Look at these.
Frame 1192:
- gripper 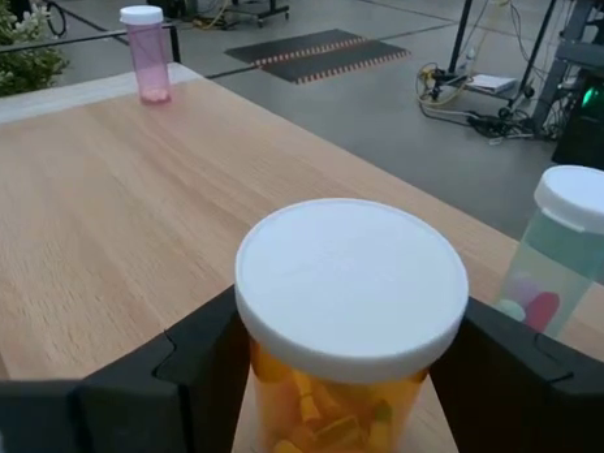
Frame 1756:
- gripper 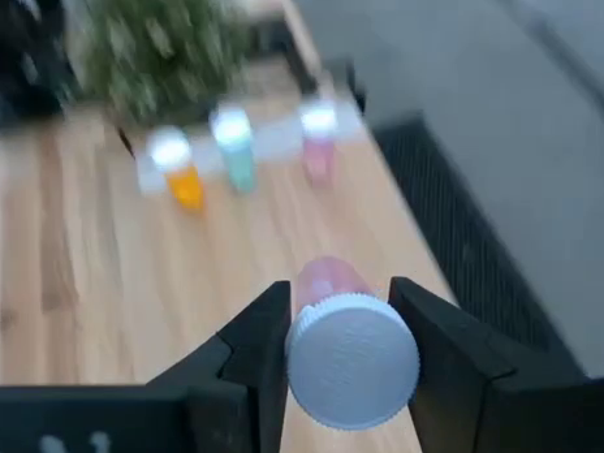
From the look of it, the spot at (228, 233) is 0.3 meters from the camera.
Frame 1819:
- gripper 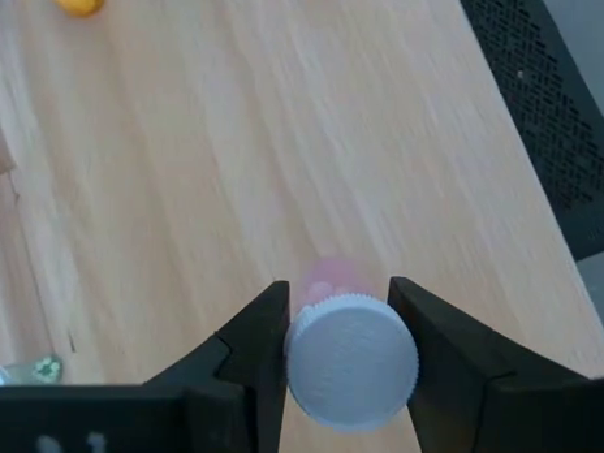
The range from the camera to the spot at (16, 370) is 0.3 meters.
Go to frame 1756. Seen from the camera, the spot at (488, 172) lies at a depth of 1.6 meters.
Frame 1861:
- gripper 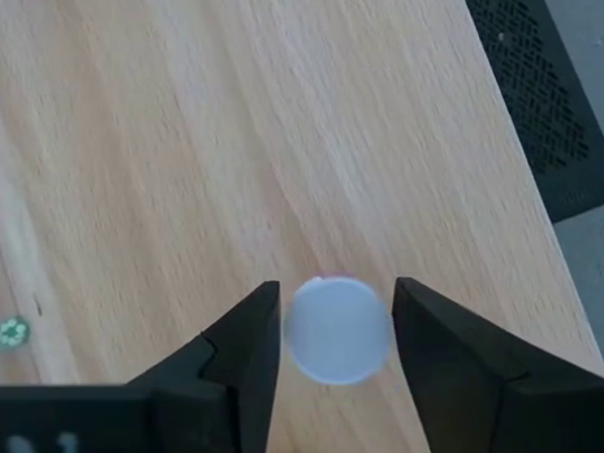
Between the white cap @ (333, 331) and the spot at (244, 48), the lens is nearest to the white cap @ (333, 331).
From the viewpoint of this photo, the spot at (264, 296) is 0.1 meters away.
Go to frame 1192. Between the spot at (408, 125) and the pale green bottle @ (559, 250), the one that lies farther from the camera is the spot at (408, 125).
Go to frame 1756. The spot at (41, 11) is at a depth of 0.5 meters.
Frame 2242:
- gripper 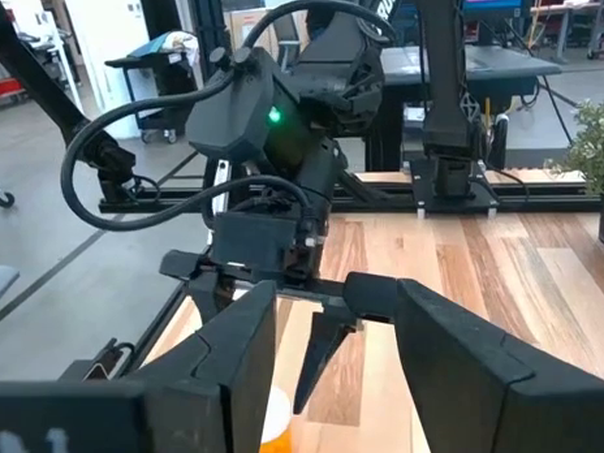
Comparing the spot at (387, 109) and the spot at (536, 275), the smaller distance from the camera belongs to the spot at (536, 275).
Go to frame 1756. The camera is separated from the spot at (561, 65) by 1.8 meters.
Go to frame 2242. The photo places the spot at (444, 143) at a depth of 0.6 meters.
